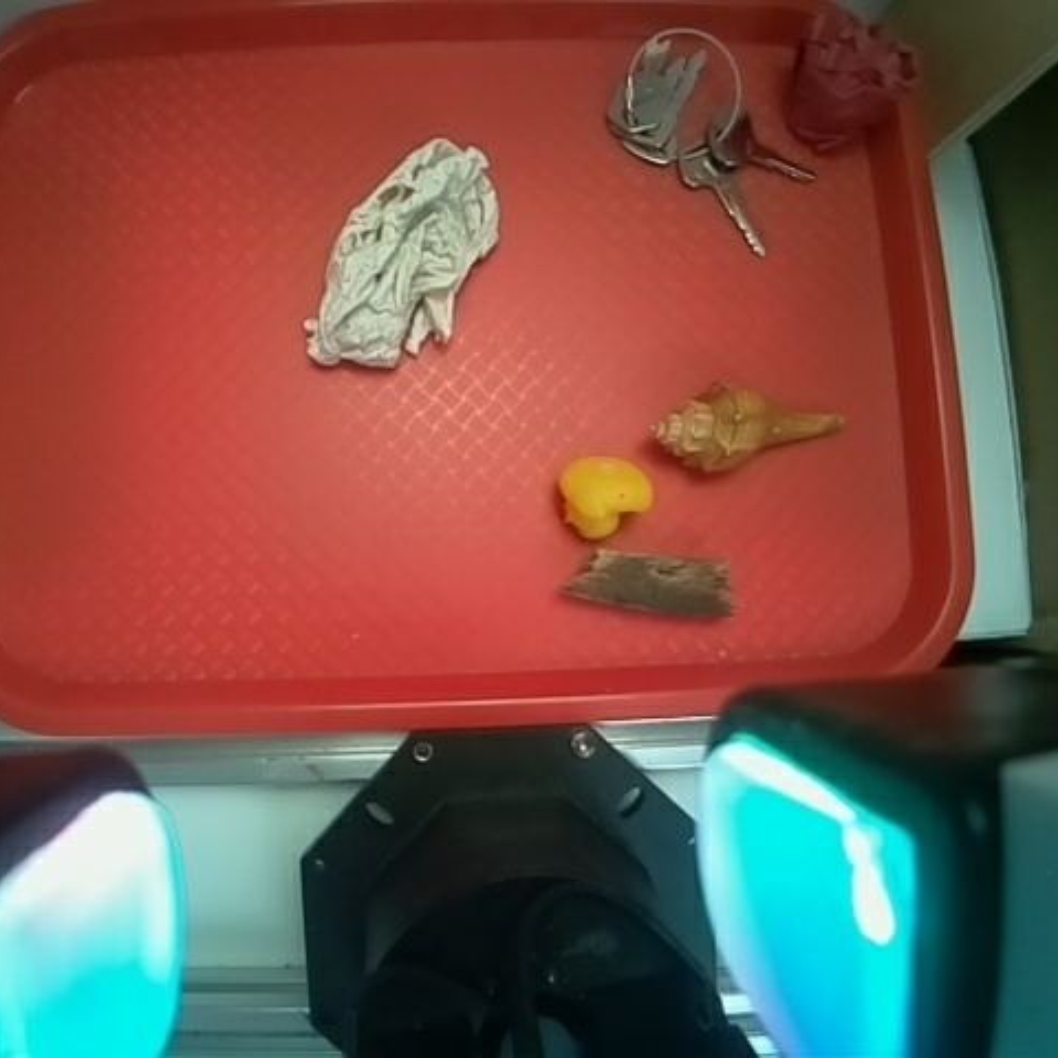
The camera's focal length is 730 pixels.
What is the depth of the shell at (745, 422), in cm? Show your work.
Actual span ≈ 2.6 cm
Endpoints: (733, 386), (756, 453)
Span in the image = √((756 − 733)² + (453 − 386)²) = 71 px
Depth = focal length × actual span / span in the image = 730 × 2.6 / 71 = 26.7 cm
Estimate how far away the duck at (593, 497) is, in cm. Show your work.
Actual span ≈ 3.4 cm
Endpoints: (562, 518), (639, 467)
Span in the image = √((639 − 562)² + (518 − 467)²) = 92 px
Depth = focal length × actual span / span in the image = 730 × 3.4 / 92 = 27.0 cm
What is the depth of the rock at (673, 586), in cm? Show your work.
Actual span ≈ 6.2 cm
Endpoints: (573, 576), (733, 593)
Span in the image = √((733 − 573)² + (593 − 576)²) = 161 px
Depth = focal length × actual span / span in the image = 730 × 6.2 / 161 = 28.1 cm
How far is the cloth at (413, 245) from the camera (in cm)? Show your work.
Actual span ≈ 8.8 cm
Endpoints: (355, 362), (463, 147)
Span in the image = √((463 − 355)² + (362 − 147)²) = 241 px
Depth = focal length × actual span / span in the image = 730 × 8.8 / 241 = 26.7 cm
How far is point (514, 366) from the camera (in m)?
0.29
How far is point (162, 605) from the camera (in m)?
0.28
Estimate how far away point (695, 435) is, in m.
0.27
